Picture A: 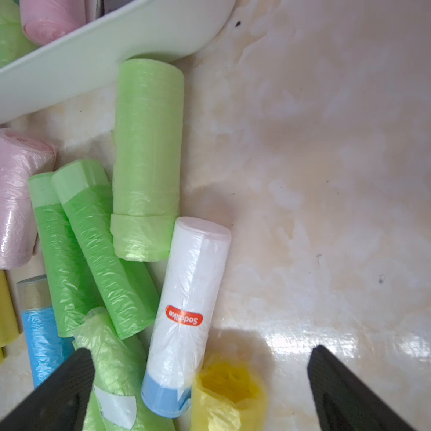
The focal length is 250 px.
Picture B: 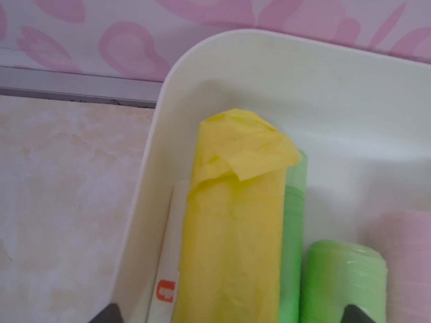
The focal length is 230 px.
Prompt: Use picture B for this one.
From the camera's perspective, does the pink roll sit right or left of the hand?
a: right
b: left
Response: a

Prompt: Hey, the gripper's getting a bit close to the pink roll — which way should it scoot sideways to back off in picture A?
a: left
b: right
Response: b

